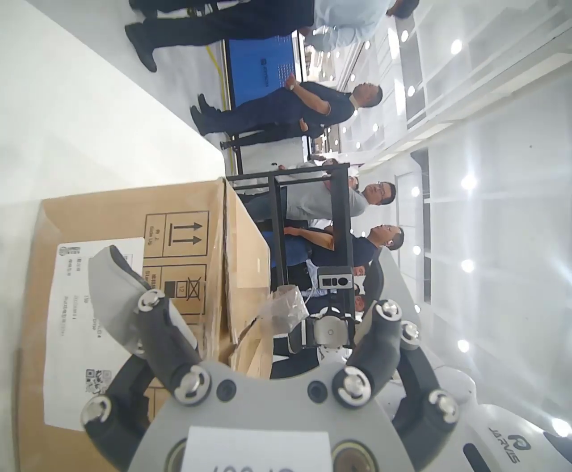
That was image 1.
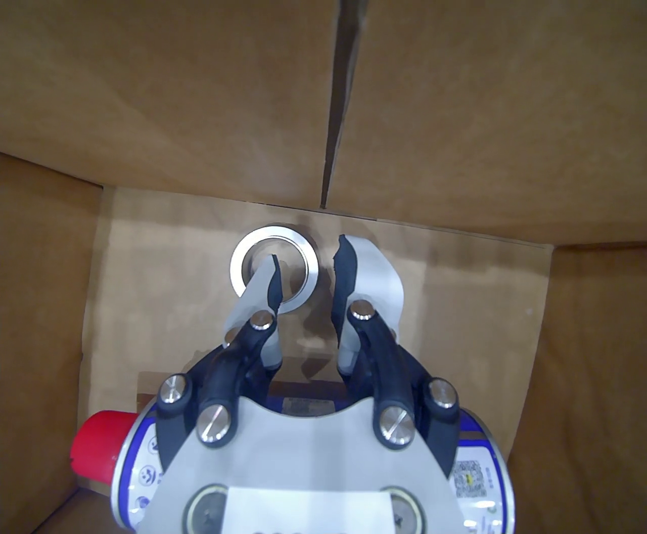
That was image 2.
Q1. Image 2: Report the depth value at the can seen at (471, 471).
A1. about 0.08 meters

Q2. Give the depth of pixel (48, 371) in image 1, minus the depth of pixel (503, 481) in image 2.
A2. 0.06 meters

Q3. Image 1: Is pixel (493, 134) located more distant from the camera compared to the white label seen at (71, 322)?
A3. yes

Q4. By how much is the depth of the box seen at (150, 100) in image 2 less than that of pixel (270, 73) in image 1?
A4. 2.71 meters

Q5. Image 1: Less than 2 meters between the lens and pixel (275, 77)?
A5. no

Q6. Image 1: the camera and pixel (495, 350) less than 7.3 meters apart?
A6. yes

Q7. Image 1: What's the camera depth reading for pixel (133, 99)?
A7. about 0.29 meters

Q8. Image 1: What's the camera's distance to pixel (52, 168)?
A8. about 0.18 meters

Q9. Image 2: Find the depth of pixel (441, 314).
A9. about 0.14 meters

